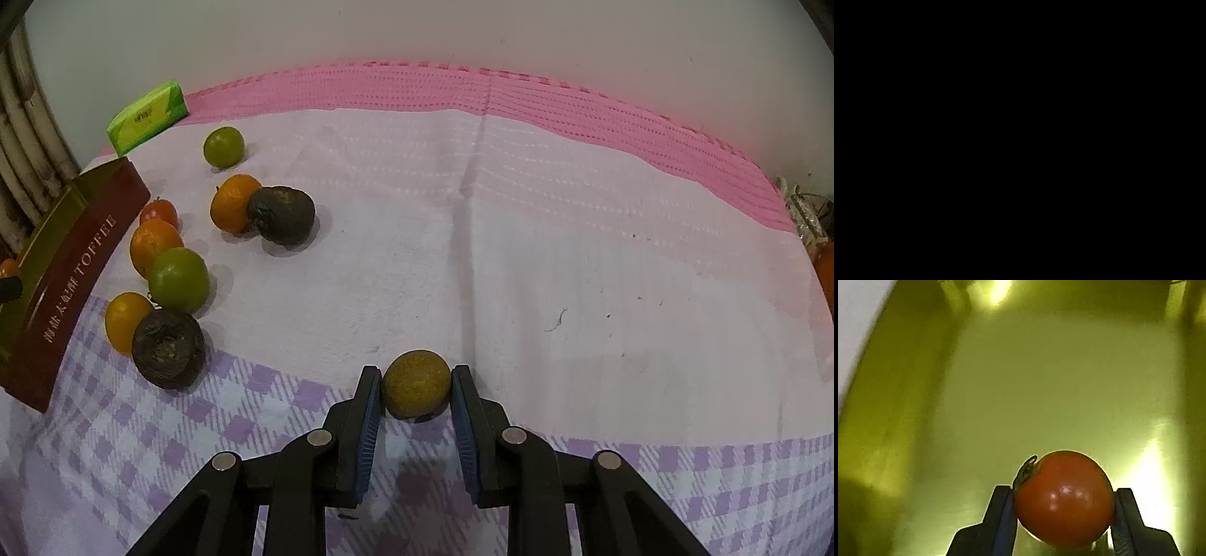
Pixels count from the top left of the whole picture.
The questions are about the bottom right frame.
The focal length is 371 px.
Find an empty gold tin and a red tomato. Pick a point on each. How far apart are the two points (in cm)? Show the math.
Empty gold tin: at (916, 378), depth ≈ 21.0 cm
Red tomato: at (1063, 497), depth ≈ 11.0 cm
Offset across the image ≈ 9.7 cm
Depth offset = 21.0 − 11.0 = 10.0 cm
Total distance = √(offset across the image² + depth offset²) = √(9.7² + 10.0²) = 13.9 cm
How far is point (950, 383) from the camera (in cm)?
20.7
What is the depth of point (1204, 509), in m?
0.16
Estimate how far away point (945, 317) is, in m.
0.23
